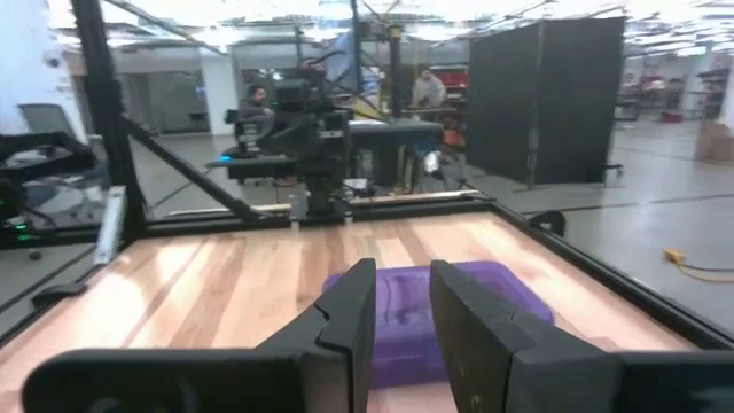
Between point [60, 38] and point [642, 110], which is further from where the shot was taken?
Point [642, 110]
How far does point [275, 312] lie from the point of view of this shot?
Around 45.7 cm
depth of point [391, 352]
Around 32.8 cm
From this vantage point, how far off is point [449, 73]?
Around 479.1 cm
